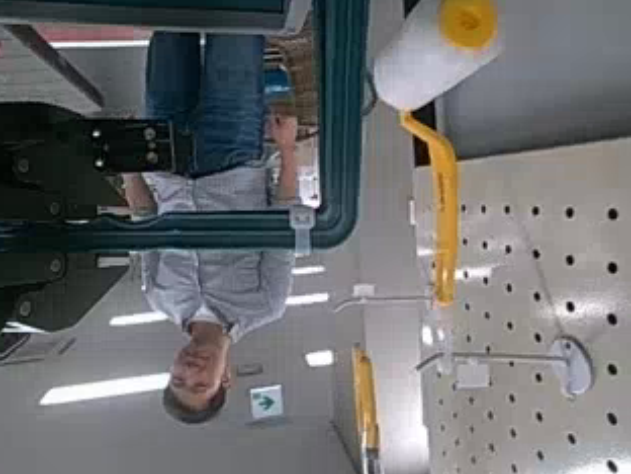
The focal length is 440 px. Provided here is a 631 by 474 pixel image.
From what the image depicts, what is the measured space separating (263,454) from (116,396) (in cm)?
113.0

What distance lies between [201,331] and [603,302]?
41.62 inches

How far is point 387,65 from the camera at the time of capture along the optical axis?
238 millimetres

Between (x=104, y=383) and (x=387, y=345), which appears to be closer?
(x=387, y=345)

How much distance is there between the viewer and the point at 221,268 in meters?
1.197

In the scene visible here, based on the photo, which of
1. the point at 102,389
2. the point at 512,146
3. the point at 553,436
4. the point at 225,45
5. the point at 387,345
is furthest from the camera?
the point at 102,389

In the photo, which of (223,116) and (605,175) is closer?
(605,175)

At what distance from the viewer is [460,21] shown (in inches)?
7.65

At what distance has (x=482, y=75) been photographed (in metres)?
0.386

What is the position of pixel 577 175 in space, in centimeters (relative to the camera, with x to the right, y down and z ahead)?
(15.2, -3.6, 25.7)

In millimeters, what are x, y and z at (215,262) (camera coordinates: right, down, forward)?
(-275, 69, 1196)

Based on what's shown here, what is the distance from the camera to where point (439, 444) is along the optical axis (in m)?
0.467

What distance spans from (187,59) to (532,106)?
957mm

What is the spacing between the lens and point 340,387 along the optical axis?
9.589 ft

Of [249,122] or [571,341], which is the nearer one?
[571,341]

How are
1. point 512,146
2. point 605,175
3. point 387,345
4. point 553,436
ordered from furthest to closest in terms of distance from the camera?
point 387,345
point 512,146
point 553,436
point 605,175

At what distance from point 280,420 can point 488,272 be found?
307.9 centimetres

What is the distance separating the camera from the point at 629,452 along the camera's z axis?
9.41 inches

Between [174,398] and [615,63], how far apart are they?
3.663ft

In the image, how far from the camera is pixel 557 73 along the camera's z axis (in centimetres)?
30.5

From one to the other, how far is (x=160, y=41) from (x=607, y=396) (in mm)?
1137

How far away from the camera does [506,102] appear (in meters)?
0.359

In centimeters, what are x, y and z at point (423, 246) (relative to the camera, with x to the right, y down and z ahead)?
(11.1, 1.0, 45.7)
